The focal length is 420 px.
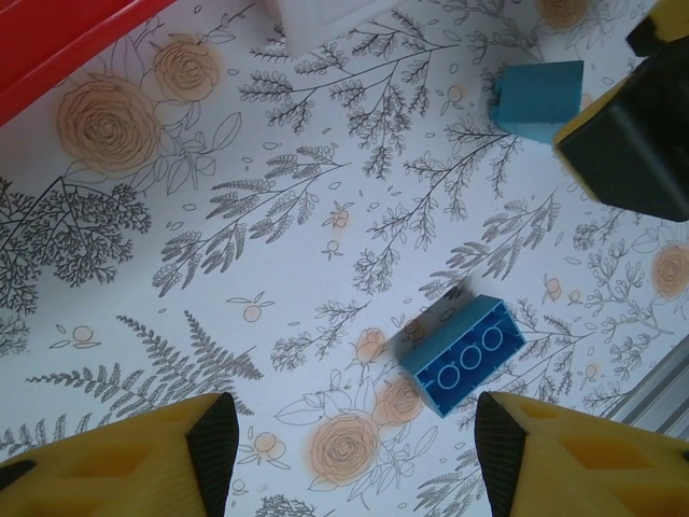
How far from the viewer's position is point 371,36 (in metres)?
0.213

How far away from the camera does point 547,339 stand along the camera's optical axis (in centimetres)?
26.5

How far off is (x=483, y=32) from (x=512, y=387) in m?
0.210

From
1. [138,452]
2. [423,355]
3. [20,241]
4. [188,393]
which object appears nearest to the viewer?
[138,452]

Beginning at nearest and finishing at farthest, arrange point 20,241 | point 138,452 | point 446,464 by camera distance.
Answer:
point 138,452 → point 20,241 → point 446,464

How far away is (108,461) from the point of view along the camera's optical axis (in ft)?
0.229

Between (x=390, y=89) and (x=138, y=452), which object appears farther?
(x=390, y=89)

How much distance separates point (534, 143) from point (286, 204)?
6.07 inches

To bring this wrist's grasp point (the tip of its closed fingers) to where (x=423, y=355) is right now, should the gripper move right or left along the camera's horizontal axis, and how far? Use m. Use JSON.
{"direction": "right", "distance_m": 0.037}

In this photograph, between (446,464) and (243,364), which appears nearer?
(243,364)

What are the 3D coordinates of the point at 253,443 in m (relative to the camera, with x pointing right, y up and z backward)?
(-0.048, -0.093, -0.210)

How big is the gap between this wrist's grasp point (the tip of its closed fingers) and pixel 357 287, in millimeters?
129

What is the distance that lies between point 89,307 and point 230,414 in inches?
5.02

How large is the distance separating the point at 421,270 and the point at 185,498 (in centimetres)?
18.1

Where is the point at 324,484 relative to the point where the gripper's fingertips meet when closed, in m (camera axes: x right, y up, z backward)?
(-0.015, -0.087, -0.130)

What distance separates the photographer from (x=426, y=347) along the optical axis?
225 mm

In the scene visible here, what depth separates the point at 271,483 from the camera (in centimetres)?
21.4

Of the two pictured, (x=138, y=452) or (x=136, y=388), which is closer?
(x=138, y=452)

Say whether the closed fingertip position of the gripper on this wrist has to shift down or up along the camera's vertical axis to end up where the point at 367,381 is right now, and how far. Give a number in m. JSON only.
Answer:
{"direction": "down", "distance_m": 0.032}

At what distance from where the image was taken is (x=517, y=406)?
0.080 meters

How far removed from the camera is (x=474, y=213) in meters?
0.240

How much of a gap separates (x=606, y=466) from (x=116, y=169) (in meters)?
0.197

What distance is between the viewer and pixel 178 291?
193 millimetres

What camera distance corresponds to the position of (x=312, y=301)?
0.214 metres

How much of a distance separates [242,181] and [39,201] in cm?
8.4

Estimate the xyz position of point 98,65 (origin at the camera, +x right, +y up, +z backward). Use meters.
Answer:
(-0.106, 0.082, -0.176)

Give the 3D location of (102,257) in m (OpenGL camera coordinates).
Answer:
(-0.107, 0.001, -0.182)
